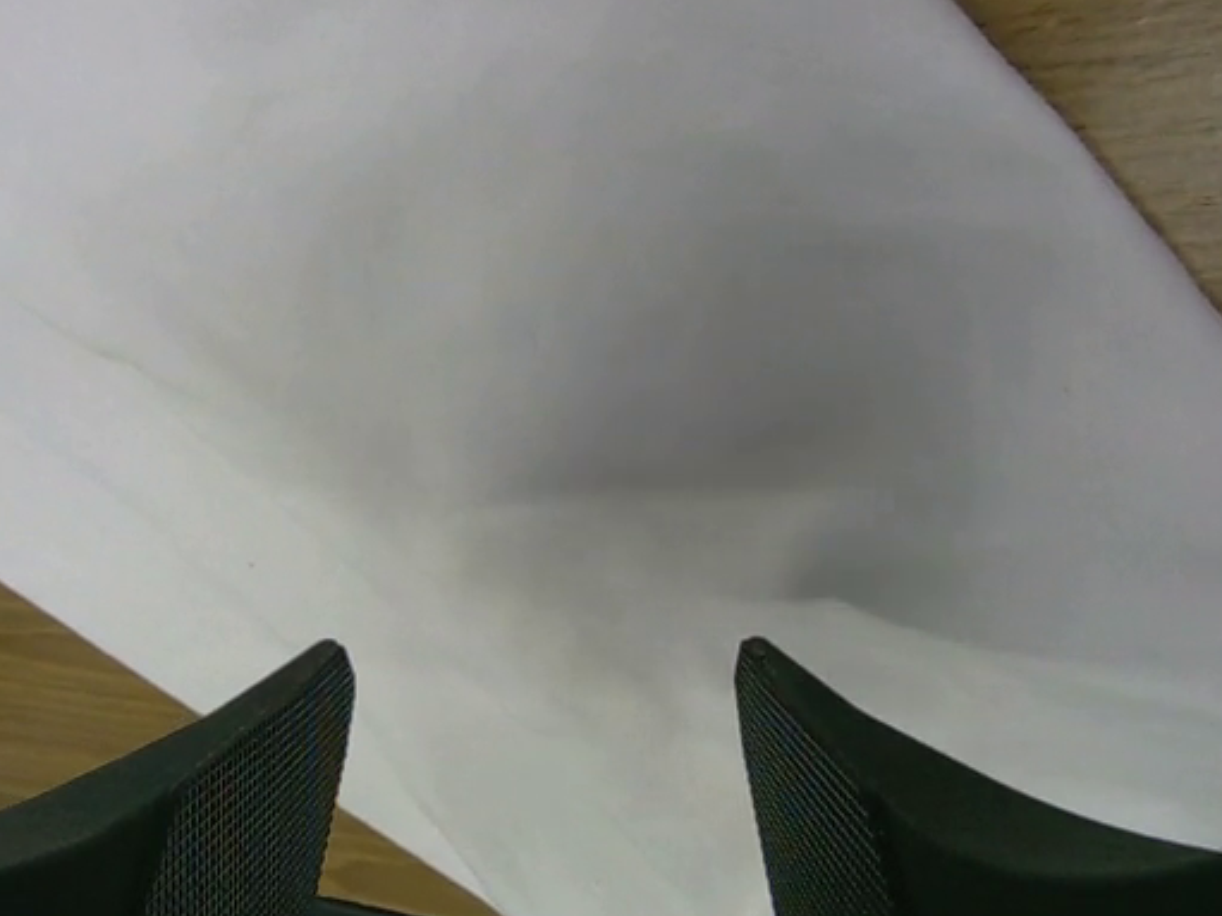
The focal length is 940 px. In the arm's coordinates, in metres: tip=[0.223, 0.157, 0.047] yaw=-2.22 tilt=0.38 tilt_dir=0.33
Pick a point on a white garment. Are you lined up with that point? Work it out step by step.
White garment: at (546, 328)
Where the gripper would land: (599, 536)
Offset right in the picture ≈ -0.008 m
Offset up in the picture ≈ 0.040 m
Picture right, in the arm's axes = (cos(yaw), sin(yaw)) = (cos(-2.22), sin(-2.22)) = (-0.605, -0.797)
Picture up, in the arm's axes = (-sin(yaw), cos(yaw)) = (0.797, -0.605)
Move = offset right · picture right + offset up · picture up = -0.008 · (-0.605, -0.797) + 0.040 · (0.797, -0.605) = (0.037, -0.018) m
New position = tip + move = (0.223, 0.157) + (0.037, -0.018) = (0.260, 0.139) m
Distance to move = √(0.037² + (-0.018)²) = 0.041 m
Lined up (within 0.02 m)? 0.041 ≥ 0.02, so no
